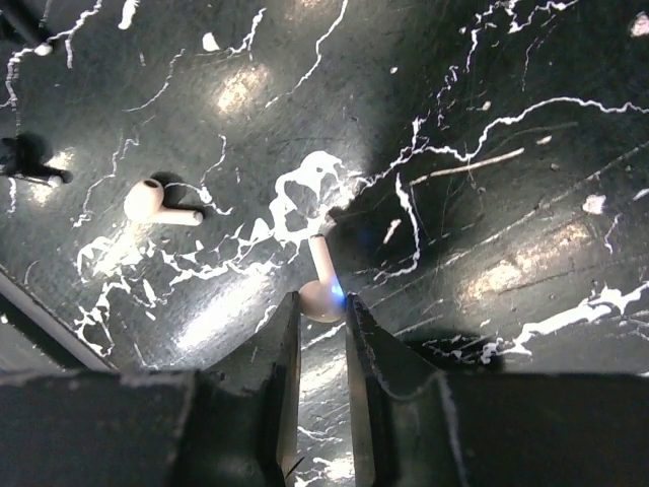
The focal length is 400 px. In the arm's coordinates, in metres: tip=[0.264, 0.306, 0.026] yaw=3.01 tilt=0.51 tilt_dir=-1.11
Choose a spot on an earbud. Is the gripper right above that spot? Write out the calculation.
Earbud: pixel (320, 296)
Going straight down, the gripper lands at: (323, 299)
Gap right in the image ≈ 0.001 m
Gap up in the image ≈ 0.004 m
Image right, in the arm's axes = (cos(yaw), sin(yaw)) = (cos(3.01), sin(3.01)) = (-0.991, 0.131)
Image up, in the arm's axes = (-sin(yaw), cos(yaw)) = (-0.131, -0.991)
Move = gap right × image right + gap up × image up = 0.001 × (-0.991, 0.131) + 0.004 × (-0.131, -0.991) = (-0.002, -0.004) m
Target = tip + move = (0.264, 0.306) + (-0.002, -0.004) = (0.262, 0.302) m
Length of the move = √((-0.002)² + (-0.004)²) = 0.004 m
Lined up (within 0.02 m)? 0.004 < 0.02, so yes
